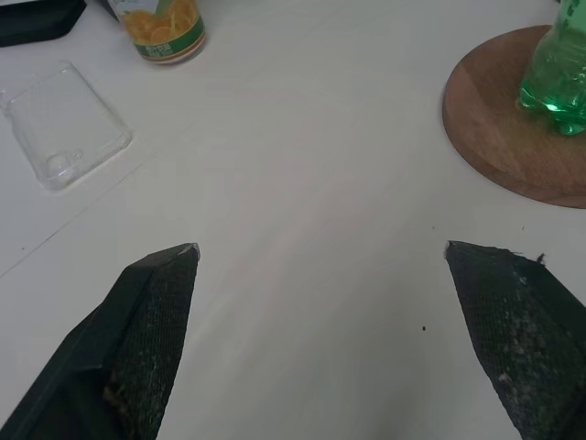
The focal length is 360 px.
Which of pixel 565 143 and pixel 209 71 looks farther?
pixel 209 71

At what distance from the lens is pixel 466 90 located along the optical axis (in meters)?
0.23

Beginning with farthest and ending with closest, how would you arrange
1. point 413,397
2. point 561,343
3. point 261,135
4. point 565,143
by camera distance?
point 261,135 > point 565,143 > point 413,397 > point 561,343

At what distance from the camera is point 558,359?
6.1 centimetres

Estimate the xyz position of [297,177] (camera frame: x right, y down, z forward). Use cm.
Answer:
(0.3, -2.9, 23.7)

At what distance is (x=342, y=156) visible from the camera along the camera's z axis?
238 mm

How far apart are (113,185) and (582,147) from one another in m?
0.30

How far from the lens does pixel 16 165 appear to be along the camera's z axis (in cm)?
30.2

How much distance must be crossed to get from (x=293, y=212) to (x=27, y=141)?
26.0cm

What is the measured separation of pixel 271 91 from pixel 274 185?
0.305ft

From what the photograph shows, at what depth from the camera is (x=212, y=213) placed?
0.778ft

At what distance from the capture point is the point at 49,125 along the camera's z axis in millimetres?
321

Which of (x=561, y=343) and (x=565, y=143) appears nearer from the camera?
(x=561, y=343)

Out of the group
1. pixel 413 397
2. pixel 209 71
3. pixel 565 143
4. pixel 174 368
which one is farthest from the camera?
pixel 209 71

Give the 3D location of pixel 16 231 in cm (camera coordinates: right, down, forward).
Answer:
(-20.6, 0.7, 26.6)

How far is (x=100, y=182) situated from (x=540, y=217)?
292 millimetres

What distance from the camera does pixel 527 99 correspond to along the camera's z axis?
0.21m

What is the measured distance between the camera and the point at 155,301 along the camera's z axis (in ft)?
0.24

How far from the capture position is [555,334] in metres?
0.06

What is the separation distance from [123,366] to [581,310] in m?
0.08

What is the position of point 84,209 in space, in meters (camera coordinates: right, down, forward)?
(-0.152, -0.009, 0.263)

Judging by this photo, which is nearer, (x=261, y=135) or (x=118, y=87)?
(x=261, y=135)

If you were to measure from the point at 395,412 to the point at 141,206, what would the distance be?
0.666 feet
